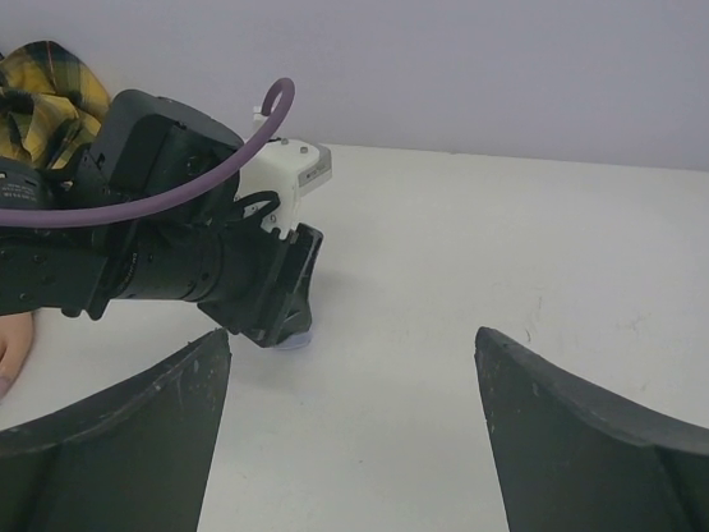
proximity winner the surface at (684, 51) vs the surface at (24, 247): surface at (24, 247)
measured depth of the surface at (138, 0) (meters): 0.645
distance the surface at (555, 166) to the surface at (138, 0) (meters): 0.576
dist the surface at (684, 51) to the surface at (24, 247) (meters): 0.623
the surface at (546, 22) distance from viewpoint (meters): 0.542
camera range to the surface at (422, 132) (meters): 0.678
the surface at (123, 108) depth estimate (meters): 0.264
